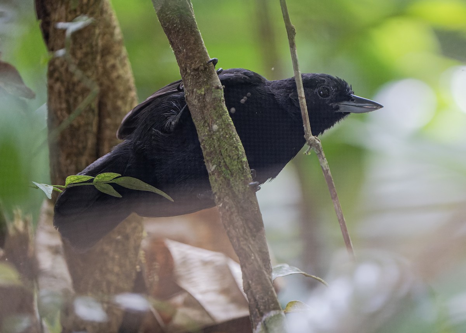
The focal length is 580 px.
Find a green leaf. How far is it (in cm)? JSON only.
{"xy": [139, 185], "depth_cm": 27.3}
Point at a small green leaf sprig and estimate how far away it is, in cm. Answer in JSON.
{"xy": [102, 184], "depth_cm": 26.9}
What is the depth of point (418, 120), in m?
0.25
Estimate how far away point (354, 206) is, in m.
0.25
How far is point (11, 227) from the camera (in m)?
0.31
